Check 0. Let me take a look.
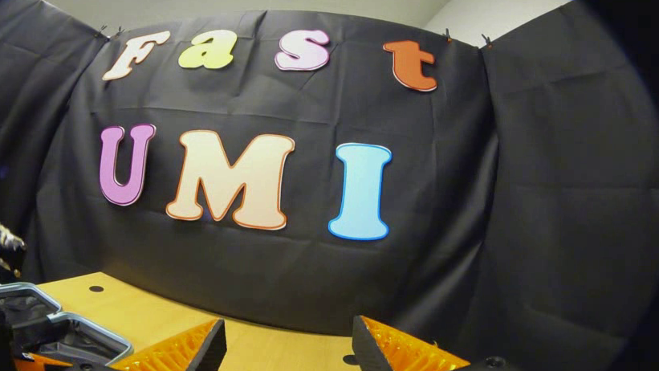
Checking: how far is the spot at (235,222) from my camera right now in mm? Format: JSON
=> {"value_mm": 702}
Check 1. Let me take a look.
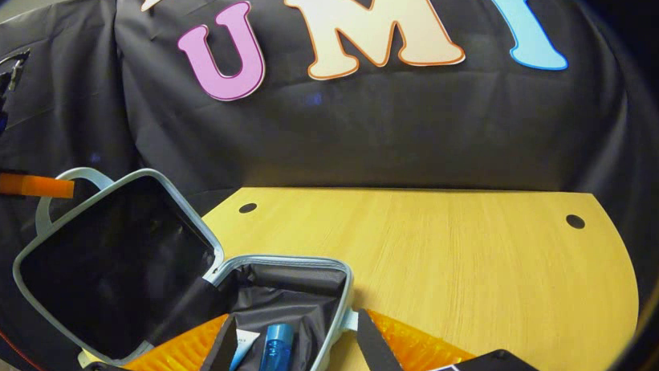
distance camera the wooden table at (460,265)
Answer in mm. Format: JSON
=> {"value_mm": 394}
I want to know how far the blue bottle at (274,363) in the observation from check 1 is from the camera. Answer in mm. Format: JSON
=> {"value_mm": 252}
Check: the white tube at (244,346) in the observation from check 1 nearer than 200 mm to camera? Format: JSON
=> {"value": false}
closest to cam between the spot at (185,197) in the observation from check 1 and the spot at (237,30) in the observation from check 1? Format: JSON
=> {"value": "spot at (237,30) in the observation from check 1"}
